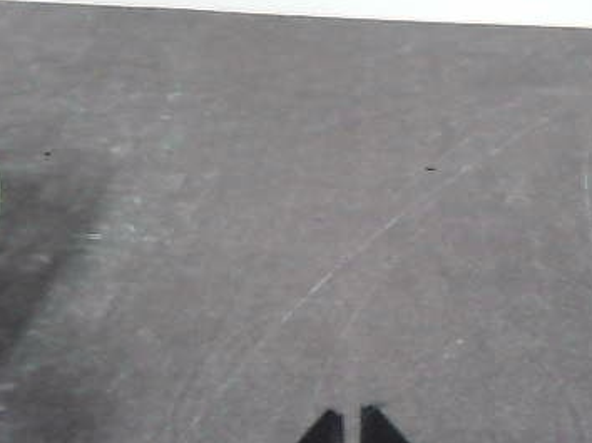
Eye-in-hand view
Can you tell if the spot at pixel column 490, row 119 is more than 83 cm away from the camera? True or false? False
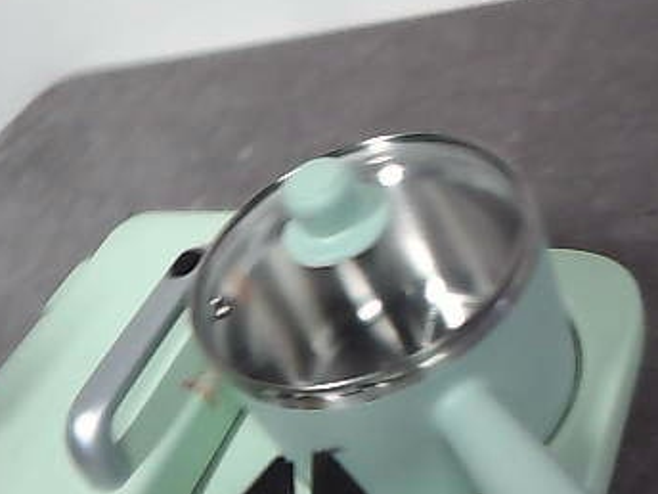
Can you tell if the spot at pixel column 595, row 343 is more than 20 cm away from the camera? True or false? True
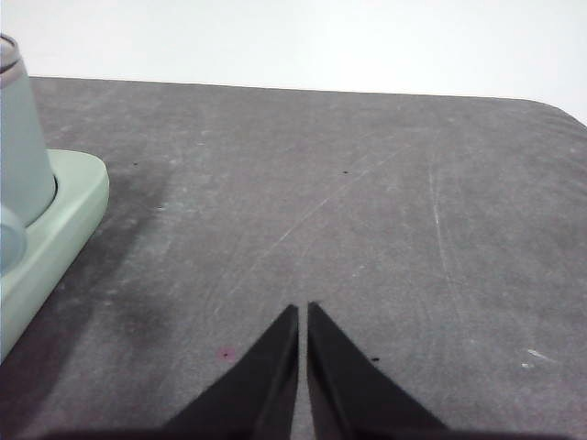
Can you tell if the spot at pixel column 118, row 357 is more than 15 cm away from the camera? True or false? True
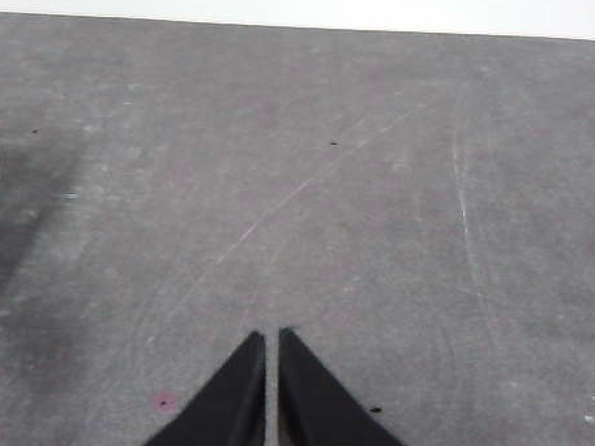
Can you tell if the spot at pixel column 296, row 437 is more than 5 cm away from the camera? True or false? True
